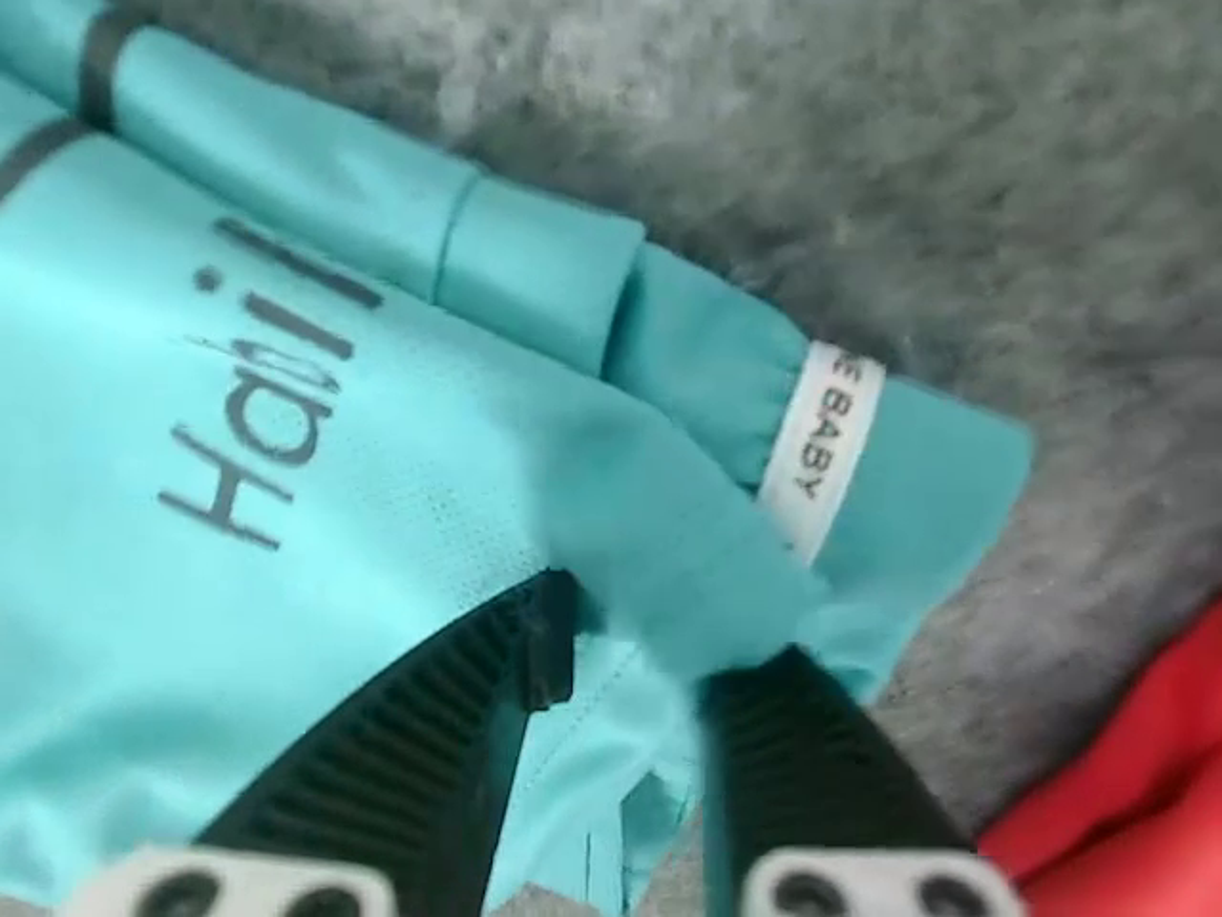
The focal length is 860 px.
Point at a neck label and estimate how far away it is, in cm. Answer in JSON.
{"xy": [818, 449], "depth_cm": 12.3}
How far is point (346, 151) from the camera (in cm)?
11.3
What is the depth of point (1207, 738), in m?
0.148
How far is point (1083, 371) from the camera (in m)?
0.125
